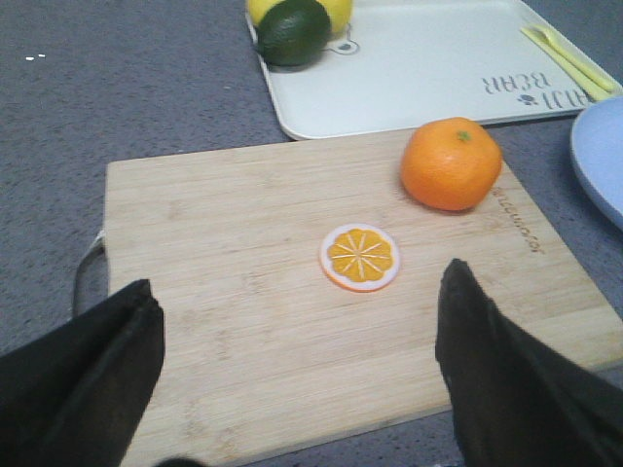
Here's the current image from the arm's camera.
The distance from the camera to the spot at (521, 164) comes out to 0.44 m.
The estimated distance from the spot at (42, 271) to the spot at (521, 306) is 0.32 m.
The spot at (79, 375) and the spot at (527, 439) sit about 0.07 m from each other.
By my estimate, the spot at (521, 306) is 0.32 m from the camera.
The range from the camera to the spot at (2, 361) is 0.07 m.
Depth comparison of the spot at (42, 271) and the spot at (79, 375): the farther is the spot at (42, 271).
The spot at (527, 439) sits 0.08 m from the camera.
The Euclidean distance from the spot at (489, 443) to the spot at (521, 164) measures 0.40 m.
